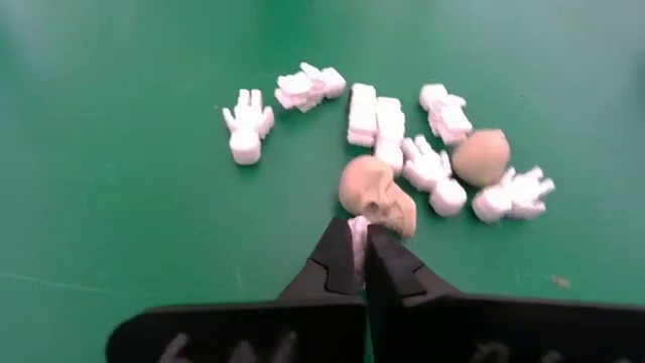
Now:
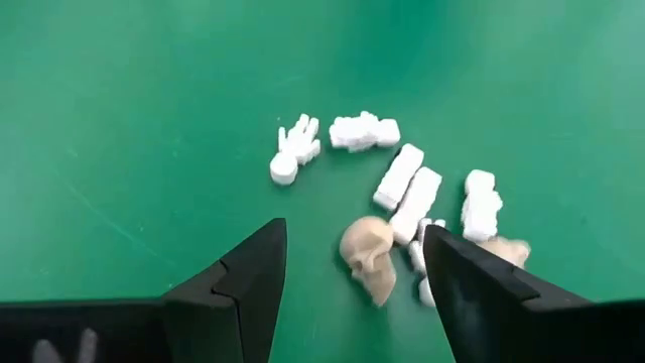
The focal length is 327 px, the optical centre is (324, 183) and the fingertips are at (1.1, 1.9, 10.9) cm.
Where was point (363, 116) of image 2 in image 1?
[304, 68]
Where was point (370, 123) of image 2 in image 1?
[313, 74]
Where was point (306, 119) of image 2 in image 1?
[247, 93]
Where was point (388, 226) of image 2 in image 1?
[378, 158]
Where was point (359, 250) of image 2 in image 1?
[365, 191]
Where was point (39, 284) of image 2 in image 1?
out of view
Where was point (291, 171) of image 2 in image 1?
[255, 145]
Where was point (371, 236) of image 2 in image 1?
[370, 173]
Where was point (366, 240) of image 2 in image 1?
[367, 179]
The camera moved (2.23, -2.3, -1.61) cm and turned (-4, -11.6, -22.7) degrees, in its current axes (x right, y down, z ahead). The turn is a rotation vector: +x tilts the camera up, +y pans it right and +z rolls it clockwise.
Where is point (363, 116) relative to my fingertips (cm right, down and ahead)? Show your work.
Same point in image 1: (304, 68)
Lens distortion: small
Without the rotation = (304, 68) rotated by (4, 11.6, 22.7) degrees = (422, 54)
Disparity in y = 54 − 116 = -62 px
Pixels from centre = 54 − 183 = -129 px
Depth = (focal length × move down − pixels from centre × move ahead) ÷ disparity = (327 × (-2.3) − (-129) × (-1.61)) ÷ (-62) = (-752.1 − 207.69) ÷ (-62) = -959.79 ÷ (-62) = 15.5 cm
Right of the camera = (x − centre x) × depth ÷ focal length = (363 − 324) × 15.5 ÷ 327 = 1.8 cm
Down from the camera = (y − centre y) × depth ÷ focal length = (116 − 183) × 15.5 ÷ 327 = -3.2 cm
From the fingertips = (right, down, depth) − fingertips = (1.8, -3.2, 15.5) − (1.1, 1.9, 10.9) = (0.7, -5.1, 4.6) cm
Would closing now pinch that exact spot? no
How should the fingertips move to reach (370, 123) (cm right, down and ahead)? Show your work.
Same point in image 1: (313, 74)
Lens distortion: small
Without the rotation = (313, 74) rotated by (4, 11.6, 22.7) degrees = (429, 63)
Disparity in y = 63 − 123 = -60 px
Pixels from centre = 63 − 183 = -120 px
Depth = (focal length × move down − pixels from centre × move ahead) ÷ disparity = (327 × (-2.3) − (-120) × (-1.61)) ÷ (-60) = (-752.1 − 193.2) ÷ (-60) = -945.3 ÷ (-60) = 15.8 cm
Right of the camera = (x − centre x) × depth ÷ focal length = (370 − 324) × 15.8 ÷ 327 = 2.2 cm
Down from the camera = (y − centre y) × depth ÷ focal length = (123 − 183) × 15.8 ÷ 327 = -2.9 cm
From the fingertips = (right, down, depth) − fingertips = (2.2, -2.9, 15.8) − (1.1, 1.9, 10.9) = (1.1, -4.8, 4.9) cm
Would closing now pinch that exact spot? no
